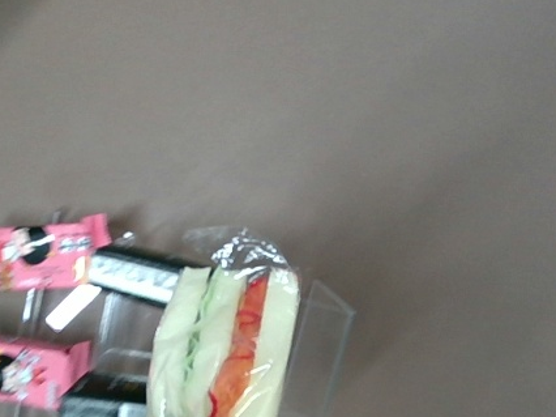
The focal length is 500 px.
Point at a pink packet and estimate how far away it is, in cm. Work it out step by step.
Location: (8, 258)
Opposite edges: (34, 227), (39, 288)
Span in pixels = sqrt((39 - 34)^2 + (288 - 227)^2) = 61 px
True span: about 4.7 cm
Distance from the camera = focal length * true span / span in pixels = 500 * 4.7 / 61 = 38.5 cm
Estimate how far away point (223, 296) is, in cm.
18.4
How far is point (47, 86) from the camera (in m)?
0.435
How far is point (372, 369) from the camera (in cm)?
44.4
